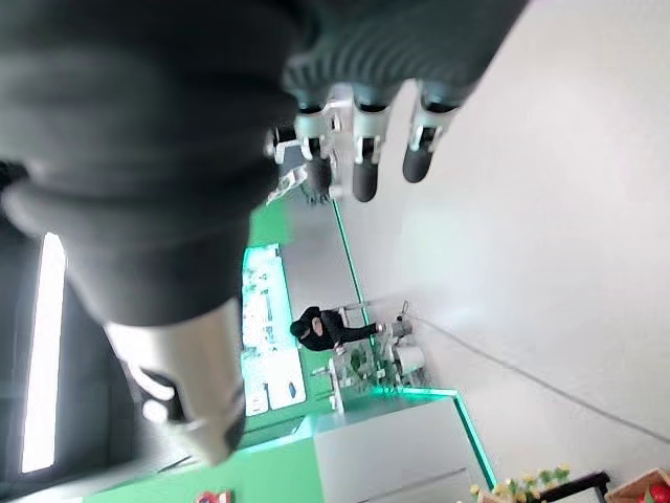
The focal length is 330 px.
Find the distance between the point at column 136, row 204 and the camera. Measure in mm. Approximately 67 millimetres.
What's the distance to the point at column 109, row 198 from the camera position? Measure in mm. Approximately 65 millimetres.
Relative to the camera, is the point at column 568, row 237 farther off than the point at column 511, row 358? Yes or no? No.
What's the distance from my viewpoint to the point at column 358, row 60? Measure in mm. Approximately 92 millimetres.
So how far is the point at column 568, row 237 from the point at column 306, row 95? Measure in mm. Approximately 1064 millimetres.
Report the depth value at the point at column 306, row 95. Measure in mm. Approximately 124 millimetres.
